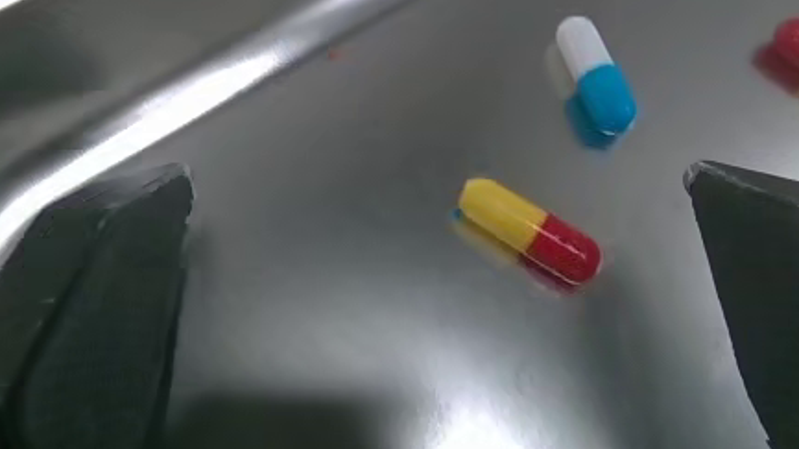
Prompt: Reading the photo row by row from the top, which of the red-yellow capsule seen at (508, 217) or the paired blue-white capsule seen at (602, 87) would you reach first?
Response: the paired blue-white capsule

Prompt: As a diptych made by cutting this image in two, which panel omits the paired blue-white capsule seen at (602, 87), right or left?
Response: left

Prompt: For the longest reach from an image edge to the paired blue-white capsule seen at (602, 87), should the arm enter from the left or right edge?
Response: left

